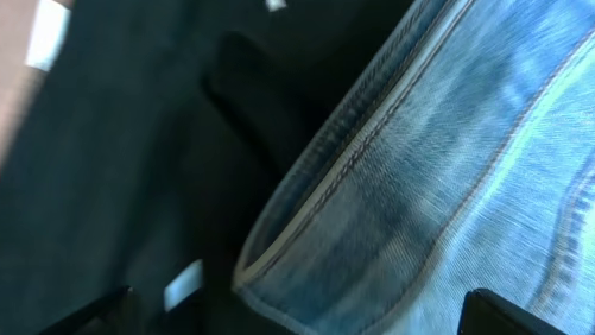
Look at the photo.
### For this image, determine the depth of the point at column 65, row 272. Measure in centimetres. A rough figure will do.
About 14 cm

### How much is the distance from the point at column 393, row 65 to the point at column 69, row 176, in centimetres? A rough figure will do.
About 12 cm

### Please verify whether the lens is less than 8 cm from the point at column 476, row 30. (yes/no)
No

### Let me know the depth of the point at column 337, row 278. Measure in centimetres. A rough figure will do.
About 13 cm

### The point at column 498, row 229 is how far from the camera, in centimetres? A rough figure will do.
About 13 cm

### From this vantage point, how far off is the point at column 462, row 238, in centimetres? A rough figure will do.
About 13 cm

